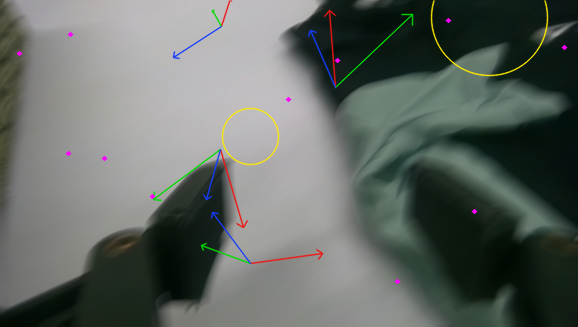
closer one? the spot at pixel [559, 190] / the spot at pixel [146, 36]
The spot at pixel [559, 190]

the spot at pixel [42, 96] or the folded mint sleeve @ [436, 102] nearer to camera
The folded mint sleeve @ [436, 102]

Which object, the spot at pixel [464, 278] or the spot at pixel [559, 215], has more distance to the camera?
The spot at pixel [559, 215]

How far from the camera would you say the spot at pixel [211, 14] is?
28.0 cm

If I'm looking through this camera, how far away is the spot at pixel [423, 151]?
13.5 cm

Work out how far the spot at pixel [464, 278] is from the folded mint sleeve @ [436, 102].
9.4 cm

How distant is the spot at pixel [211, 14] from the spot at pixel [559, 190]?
29.1 cm

